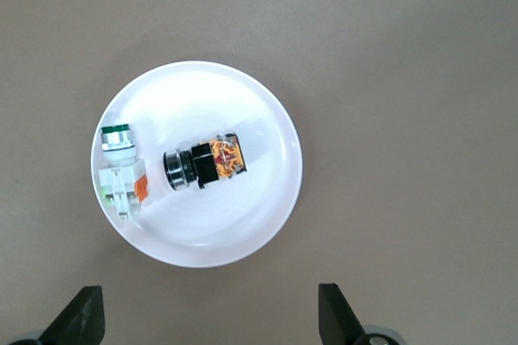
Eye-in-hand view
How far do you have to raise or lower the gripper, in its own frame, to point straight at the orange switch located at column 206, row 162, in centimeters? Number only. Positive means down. -4.0
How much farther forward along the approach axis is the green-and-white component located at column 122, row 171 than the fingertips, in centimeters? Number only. 14.6
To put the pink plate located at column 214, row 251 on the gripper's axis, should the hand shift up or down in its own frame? down
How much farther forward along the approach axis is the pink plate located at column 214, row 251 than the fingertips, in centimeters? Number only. 17.9
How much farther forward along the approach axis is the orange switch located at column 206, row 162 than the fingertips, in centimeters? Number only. 15.1
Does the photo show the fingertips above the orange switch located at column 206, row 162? no
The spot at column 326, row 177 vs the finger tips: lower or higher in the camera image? higher
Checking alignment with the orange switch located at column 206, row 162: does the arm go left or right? left
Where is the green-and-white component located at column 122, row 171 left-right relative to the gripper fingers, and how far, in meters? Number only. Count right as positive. -0.081
